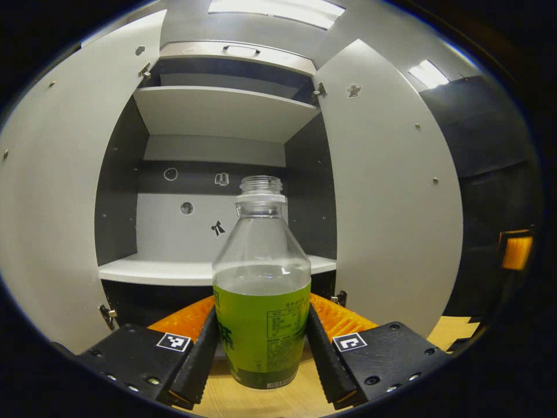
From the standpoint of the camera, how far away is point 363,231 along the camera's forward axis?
30.5 centimetres

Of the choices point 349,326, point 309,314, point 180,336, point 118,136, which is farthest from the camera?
point 118,136

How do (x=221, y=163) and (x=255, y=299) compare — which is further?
(x=221, y=163)

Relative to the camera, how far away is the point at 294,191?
1.845 ft

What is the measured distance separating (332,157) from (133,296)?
2.037 feet

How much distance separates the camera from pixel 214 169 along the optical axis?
51.9 centimetres

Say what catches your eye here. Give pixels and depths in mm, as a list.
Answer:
- open cabinet (180,246): 464 mm

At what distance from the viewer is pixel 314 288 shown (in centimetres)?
42.3

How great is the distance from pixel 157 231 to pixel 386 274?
554 millimetres

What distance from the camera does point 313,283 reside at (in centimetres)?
43.1

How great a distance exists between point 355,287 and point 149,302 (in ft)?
1.808

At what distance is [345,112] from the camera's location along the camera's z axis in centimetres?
33.0

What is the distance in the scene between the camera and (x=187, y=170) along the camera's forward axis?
48.7cm

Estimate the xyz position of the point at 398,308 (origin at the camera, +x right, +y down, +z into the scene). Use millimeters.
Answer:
(194, 174, 205)

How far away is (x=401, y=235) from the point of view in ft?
0.760

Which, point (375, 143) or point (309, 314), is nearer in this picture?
point (309, 314)

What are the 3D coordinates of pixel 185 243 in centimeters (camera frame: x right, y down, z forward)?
(-26.1, 11.1, 47.1)

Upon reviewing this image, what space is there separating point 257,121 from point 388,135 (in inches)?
14.29
